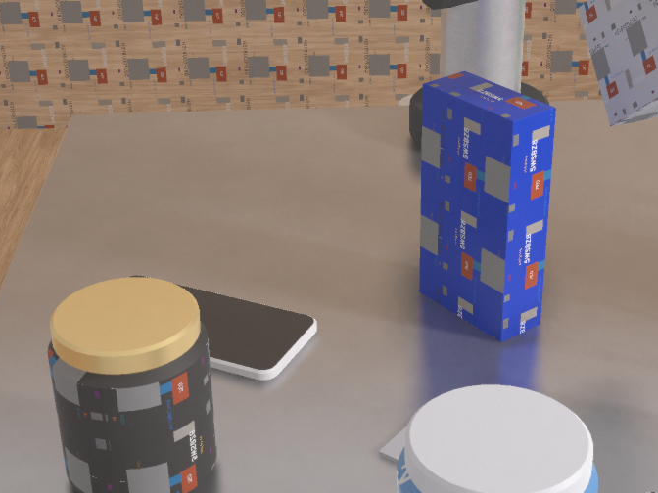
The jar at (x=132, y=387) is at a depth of 0.647m.
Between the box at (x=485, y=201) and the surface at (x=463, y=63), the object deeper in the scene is the surface at (x=463, y=63).
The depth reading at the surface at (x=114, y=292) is 0.695m.
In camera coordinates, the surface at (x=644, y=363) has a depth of 0.810m.
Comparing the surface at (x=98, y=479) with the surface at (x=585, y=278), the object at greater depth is the surface at (x=585, y=278).
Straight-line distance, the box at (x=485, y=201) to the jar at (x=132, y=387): 0.278m.
